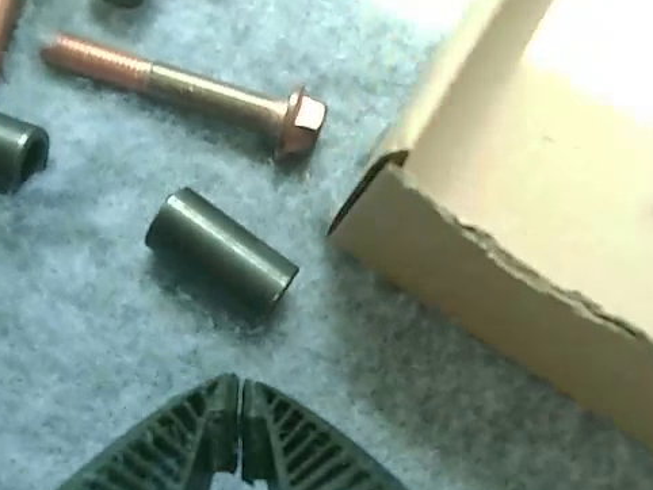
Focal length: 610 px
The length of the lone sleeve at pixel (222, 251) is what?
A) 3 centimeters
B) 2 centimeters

A

